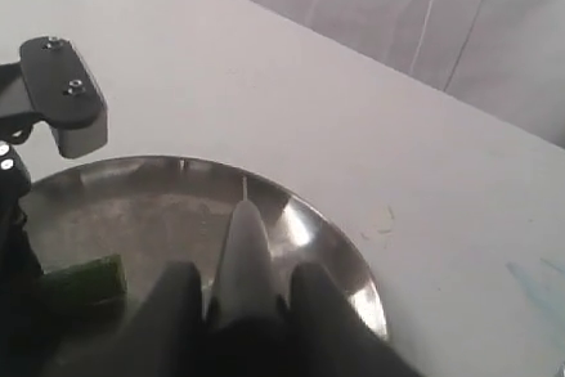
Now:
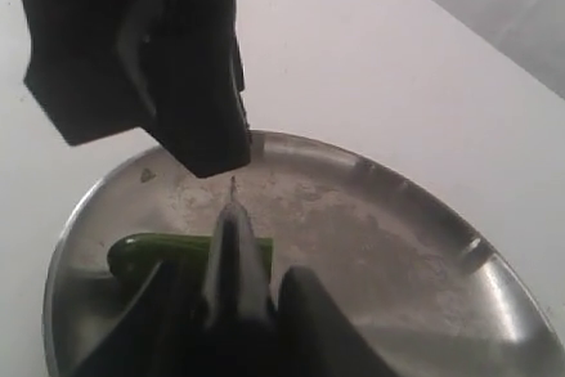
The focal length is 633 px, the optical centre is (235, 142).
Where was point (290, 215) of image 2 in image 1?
[131, 226]
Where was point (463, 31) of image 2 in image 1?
[272, 16]
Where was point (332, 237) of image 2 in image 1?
[171, 233]
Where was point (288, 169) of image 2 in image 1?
[124, 186]
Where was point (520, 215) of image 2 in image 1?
[332, 166]
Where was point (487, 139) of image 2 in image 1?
[300, 108]
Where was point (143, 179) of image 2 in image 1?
out of view
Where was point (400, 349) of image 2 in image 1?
hidden
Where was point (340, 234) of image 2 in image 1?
[177, 229]
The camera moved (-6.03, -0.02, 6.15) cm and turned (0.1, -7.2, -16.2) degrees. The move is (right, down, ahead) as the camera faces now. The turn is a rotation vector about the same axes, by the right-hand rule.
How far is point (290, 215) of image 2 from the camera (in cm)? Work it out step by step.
In image 1: (131, 226)
Lens distortion: small
Corrected for the turn = (131, 226) rotated by (-0.1, 7.2, 16.2) degrees = (191, 205)
Parallax in x = 191 - 290 = -99 px
Pixels from centre = 191 - 235 = -44 px
Depth = (focal length * move right - pixels from centre * move ahead) / parallax = (633 * (-6.03) - (-44) * 6.15) / (-99) = (-3816.99 - (-270.6)) / (-99) = -3546.39 / (-99) = 35.8 cm
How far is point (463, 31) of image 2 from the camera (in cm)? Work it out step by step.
In image 1: (272, 16)
Lens distortion: small
Corrected for the turn = (272, 16) rotated by (-0.1, 7.2, 16.2) degrees = (386, 42)
Parallax in x = 386 - 463 = -77 px
Pixels from centre = 386 - 235 = 151 px
Depth = (focal length * move right - pixels from centre * move ahead) / parallax = (633 * (-6.03) - 151 * 6.15) / (-77) = (-3816.99 - 928.65) / (-77) = -4745.64 / (-77) = 61.6 cm
